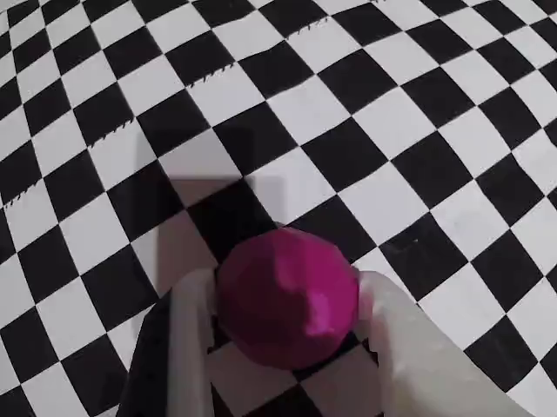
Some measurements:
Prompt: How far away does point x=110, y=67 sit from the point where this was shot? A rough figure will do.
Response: 16 cm

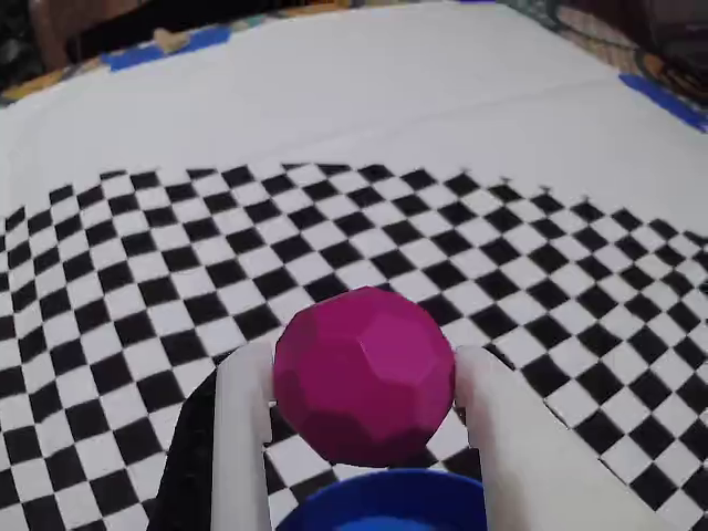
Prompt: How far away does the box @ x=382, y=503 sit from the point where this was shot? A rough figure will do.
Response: 21 cm

